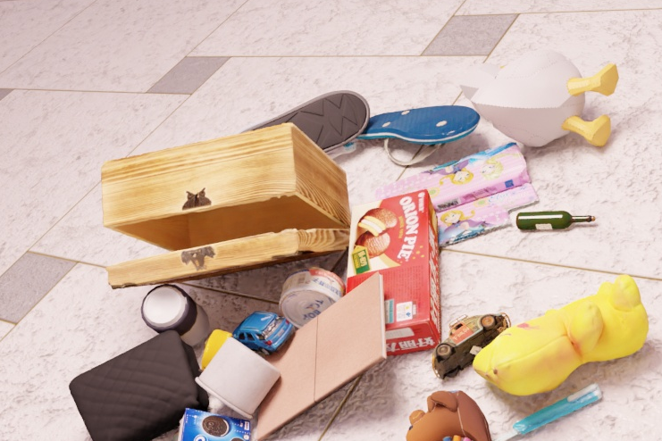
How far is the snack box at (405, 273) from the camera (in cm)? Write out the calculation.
Endpoints: (392, 196), (396, 356)
Physical size ≈ 21.2 cm
Size in the image = √((396 − 392)² + (356 − 196)²) = 160 px
Focal length ≈ 820 px
Distance = focal length × physical size ÷ size in the image = 820 × 21.2 ÷ 160 = 108.7 cm
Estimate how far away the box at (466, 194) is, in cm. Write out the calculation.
Endpoints: (378, 198), (521, 151)
Physical size ≈ 22.0 cm
Size in the image = √((521 − 378)² + (198 − 151)²) = 151 px
Distance = focal length × physical size ÷ size in the image = 820 × 22.0 ÷ 151 = 119.5 cm
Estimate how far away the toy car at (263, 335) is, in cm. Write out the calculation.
Endpoints: (246, 317), (282, 345)
Physical size ≈ 6.1 cm
Size in the image = √((282 − 246)² + (345 − 317)²) = 46 px
Distance = focal length × physical size ÷ size in the image = 820 × 6.1 ÷ 46 = 108.7 cm
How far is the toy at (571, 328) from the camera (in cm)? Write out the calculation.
Endpoints: (476, 372), (640, 293)
Physical size ≈ 20.2 cm
Size in the image = √((640 − 476)² + (372 − 293)²) = 182 px
Distance = focal length × physical size ÷ size in the image = 820 × 20.2 ÷ 182 = 91.0 cm
